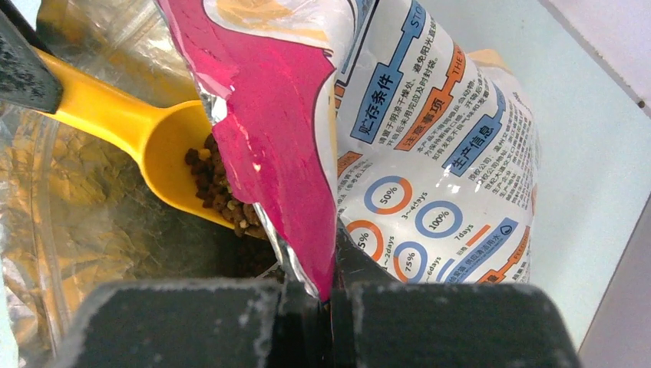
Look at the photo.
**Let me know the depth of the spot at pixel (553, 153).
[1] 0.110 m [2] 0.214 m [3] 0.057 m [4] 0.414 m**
[4]

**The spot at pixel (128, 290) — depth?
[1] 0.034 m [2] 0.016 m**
[1]

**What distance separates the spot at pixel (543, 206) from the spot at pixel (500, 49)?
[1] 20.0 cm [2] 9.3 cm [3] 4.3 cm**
[1]

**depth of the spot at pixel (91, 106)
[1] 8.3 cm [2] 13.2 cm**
[2]

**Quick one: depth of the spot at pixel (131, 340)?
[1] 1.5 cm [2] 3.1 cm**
[2]

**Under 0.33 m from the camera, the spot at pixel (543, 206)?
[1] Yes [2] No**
[2]

